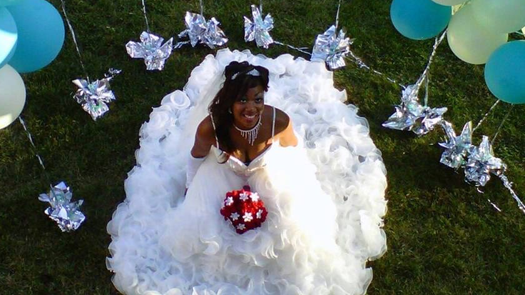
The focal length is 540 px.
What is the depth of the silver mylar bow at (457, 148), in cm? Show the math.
Edge pixels: (450, 123), (450, 168)
Real size ≈ 35.1 cm
Apparent size = 168 - 123 = 45 px
Depth = focal length · real size / apparent size = 540 · 35.1 / 45 = 421.2 cm
